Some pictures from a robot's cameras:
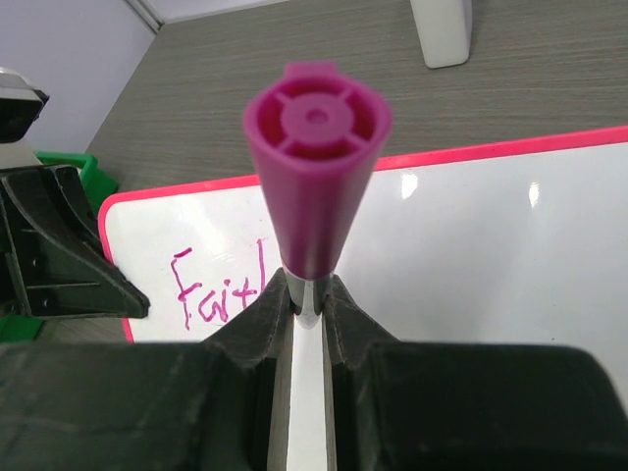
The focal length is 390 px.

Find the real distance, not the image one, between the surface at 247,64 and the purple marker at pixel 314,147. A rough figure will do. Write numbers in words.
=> Five hundred ninety-five millimetres.
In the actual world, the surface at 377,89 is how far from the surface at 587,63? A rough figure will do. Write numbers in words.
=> Two hundred two millimetres.
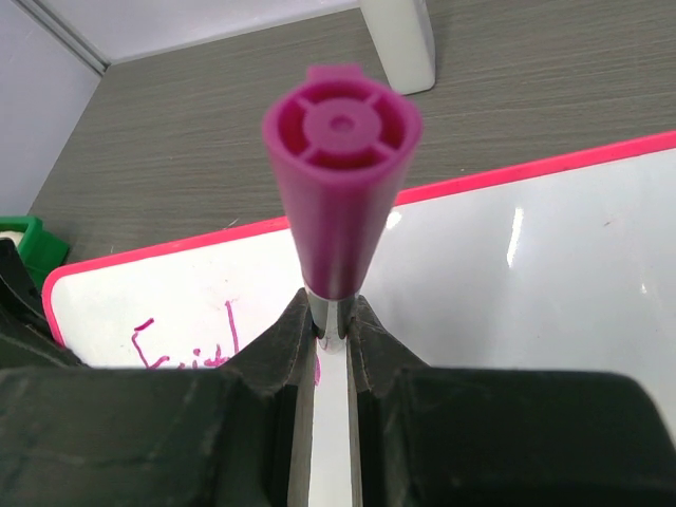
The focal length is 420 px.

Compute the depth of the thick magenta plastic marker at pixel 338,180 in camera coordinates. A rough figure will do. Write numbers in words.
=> Fifty-five millimetres.
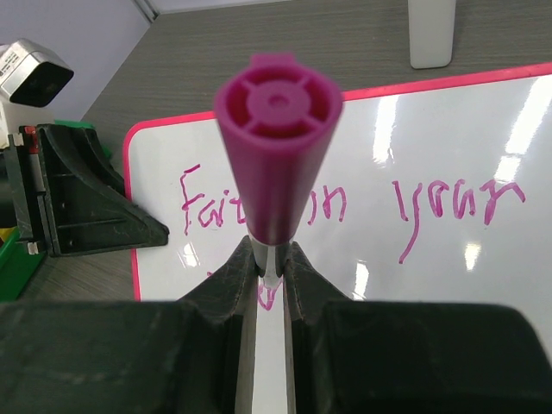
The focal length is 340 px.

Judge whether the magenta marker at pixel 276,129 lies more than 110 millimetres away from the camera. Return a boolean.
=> False
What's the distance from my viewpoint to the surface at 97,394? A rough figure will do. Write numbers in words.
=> Twenty-nine millimetres.
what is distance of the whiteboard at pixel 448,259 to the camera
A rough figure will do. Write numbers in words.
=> One hundred ninety-six millimetres.
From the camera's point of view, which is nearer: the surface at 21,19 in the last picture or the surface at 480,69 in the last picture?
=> The surface at 480,69 in the last picture.
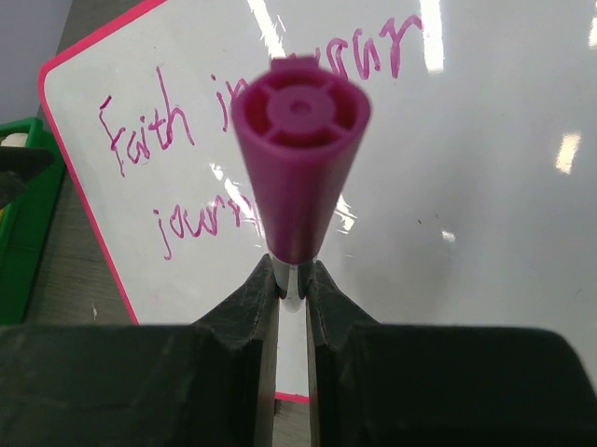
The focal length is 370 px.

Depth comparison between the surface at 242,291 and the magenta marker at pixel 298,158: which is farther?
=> The surface at 242,291.
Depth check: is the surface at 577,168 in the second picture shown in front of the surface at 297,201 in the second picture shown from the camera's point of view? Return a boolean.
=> False
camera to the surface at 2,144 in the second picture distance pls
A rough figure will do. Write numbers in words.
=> Six hundred seventy-three millimetres.
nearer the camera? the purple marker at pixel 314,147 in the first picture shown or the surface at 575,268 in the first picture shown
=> The purple marker at pixel 314,147 in the first picture shown.
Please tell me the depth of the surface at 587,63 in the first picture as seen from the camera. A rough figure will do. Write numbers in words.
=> Three hundred forty-six millimetres.
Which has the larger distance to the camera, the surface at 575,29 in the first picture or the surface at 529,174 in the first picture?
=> The surface at 575,29 in the first picture.
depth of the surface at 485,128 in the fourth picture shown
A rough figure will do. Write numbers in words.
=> One hundred sixty millimetres.
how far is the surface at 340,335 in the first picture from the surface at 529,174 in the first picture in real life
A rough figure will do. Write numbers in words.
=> One hundred nineteen millimetres.
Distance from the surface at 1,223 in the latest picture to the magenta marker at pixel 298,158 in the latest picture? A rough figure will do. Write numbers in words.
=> Five hundred ninety-one millimetres.
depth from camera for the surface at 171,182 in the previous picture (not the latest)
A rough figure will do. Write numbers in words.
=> Two hundred seventy-four millimetres.
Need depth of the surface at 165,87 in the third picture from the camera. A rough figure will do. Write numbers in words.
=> Six hundred eight millimetres.
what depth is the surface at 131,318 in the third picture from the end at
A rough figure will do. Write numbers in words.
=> Two hundred twenty-six millimetres.
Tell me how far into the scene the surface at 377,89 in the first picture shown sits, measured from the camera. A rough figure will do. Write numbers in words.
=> Four hundred forty-four millimetres.
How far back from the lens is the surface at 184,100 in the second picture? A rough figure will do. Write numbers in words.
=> Six hundred four millimetres.
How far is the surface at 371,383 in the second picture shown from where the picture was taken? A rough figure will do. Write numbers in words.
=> Sixty-eight millimetres.
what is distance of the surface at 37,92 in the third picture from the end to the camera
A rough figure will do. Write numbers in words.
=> Seven hundred thirteen millimetres.
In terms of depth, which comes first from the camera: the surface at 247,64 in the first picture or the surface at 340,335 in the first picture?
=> The surface at 340,335 in the first picture.
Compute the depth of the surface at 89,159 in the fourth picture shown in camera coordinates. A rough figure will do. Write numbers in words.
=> Two hundred seventy-eight millimetres.
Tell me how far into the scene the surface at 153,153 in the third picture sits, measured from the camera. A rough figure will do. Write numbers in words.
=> Two hundred seventy-eight millimetres.
